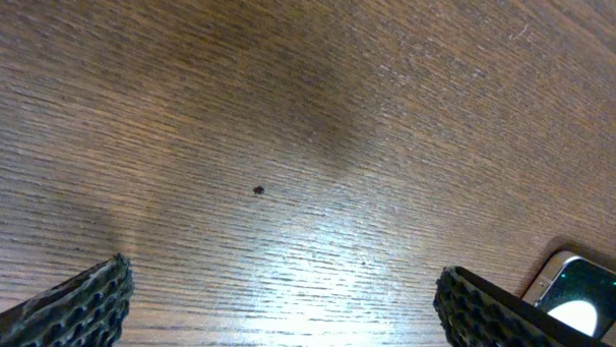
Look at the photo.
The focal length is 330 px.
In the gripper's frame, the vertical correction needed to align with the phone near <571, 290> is 6.0 cm down.
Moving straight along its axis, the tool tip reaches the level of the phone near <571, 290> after 5.2 cm.
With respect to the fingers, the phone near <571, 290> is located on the right.
